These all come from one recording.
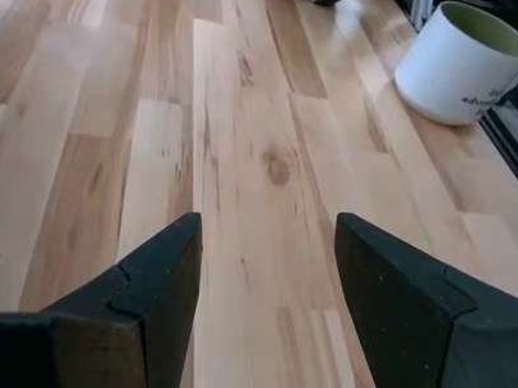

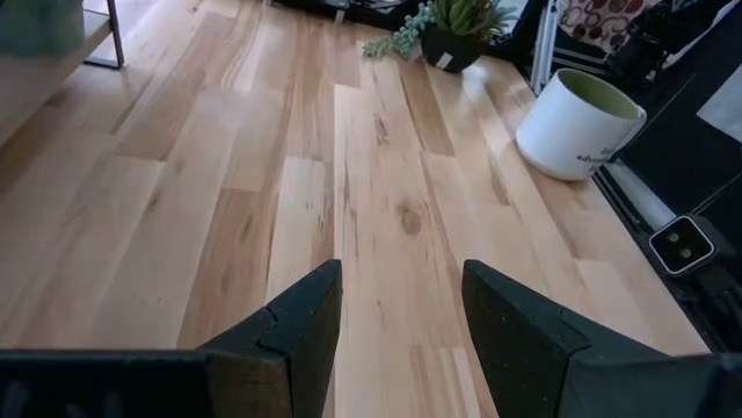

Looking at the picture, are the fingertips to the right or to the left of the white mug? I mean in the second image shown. left
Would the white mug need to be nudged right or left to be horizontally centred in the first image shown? left
